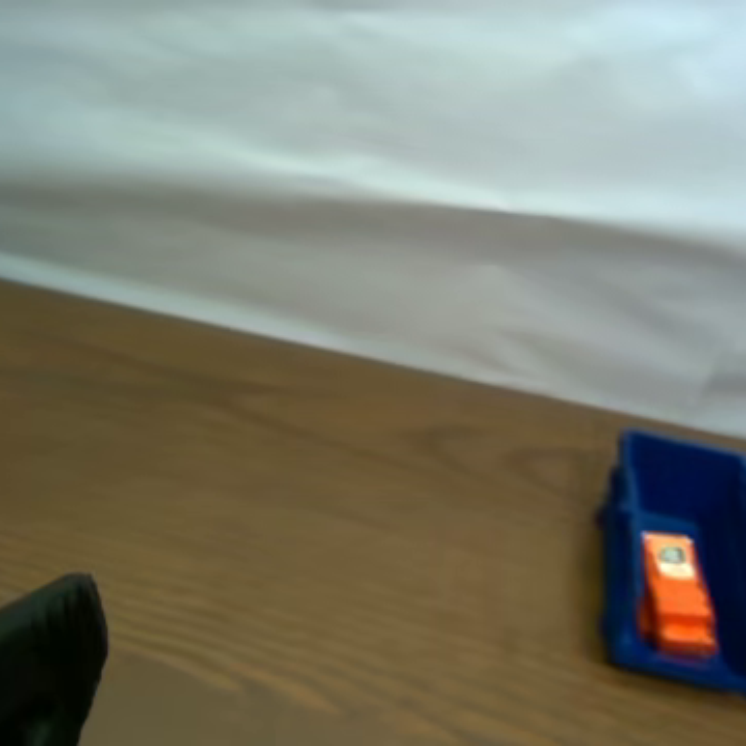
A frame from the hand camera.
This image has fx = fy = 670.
Check whether the small orange plastic mint box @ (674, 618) lies right of the TCP. True or false?
true
Along the line the hand is pointing, how far ahead of the fingertips does the small orange plastic mint box lie? [centimeters] No need to be exact. Just the number.
26
